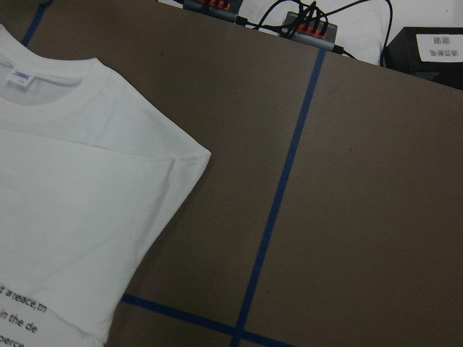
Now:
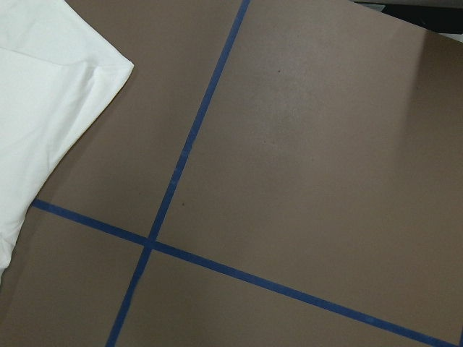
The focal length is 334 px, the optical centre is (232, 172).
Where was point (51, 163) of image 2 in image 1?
[138, 257]
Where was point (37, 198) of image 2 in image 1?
[125, 293]
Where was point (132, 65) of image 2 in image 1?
[209, 153]
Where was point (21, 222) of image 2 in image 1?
[111, 320]
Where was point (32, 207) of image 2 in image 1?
[120, 303]
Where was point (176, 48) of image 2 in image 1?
[248, 134]
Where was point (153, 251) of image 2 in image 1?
[241, 340]
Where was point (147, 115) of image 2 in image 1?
[226, 202]
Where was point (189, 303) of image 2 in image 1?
out of view
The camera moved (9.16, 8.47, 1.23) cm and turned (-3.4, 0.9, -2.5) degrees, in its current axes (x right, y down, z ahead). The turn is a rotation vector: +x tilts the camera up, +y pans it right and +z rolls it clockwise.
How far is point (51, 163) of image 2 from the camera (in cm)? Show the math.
In image 1: (138, 257)
Lens distortion: small
Without the rotation = (138, 257) rotated by (3.4, -0.9, 2.5) degrees = (130, 232)
Disparity in x = 130 - 51 = 79 px
Pixels from centre = 130 - 232 = -102 px
Depth = (focal length * move right - pixels from centre * move ahead) / disparity = (334 * 9.16 - (-102) * 1.23) / 79 = (3059.44 - (-125.46)) / 79 = 3184.9 / 79 = 40.3 cm
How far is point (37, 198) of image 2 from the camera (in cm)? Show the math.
In image 1: (125, 293)
Lens distortion: small
Without the rotation = (125, 293) rotated by (3.4, -0.9, 2.5) degrees = (117, 267)
Disparity in x = 117 - 37 = 80 px
Pixels from centre = 117 - 232 = -115 px
Depth = (focal length * move right - pixels from centre * move ahead) / disparity = (334 * 9.16 - (-115) * 1.23) / 80 = (3059.44 - (-141.45)) / 80 = 3200.89 / 80 = 40.0 cm
